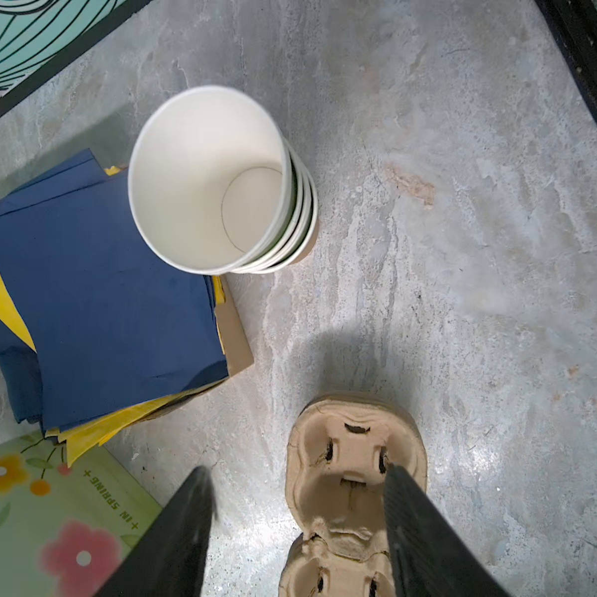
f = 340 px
Should the TCP slide left or right to align with the cardboard carrier at pixel (354, 464)? Use a full sentence.
Answer: With respect to the fingers, the cardboard carrier at pixel (354, 464) is located on the right.
13 in forward along the gripper axis — would that still leave it short of the cardboard carrier at pixel (354, 464)?
Answer: No.
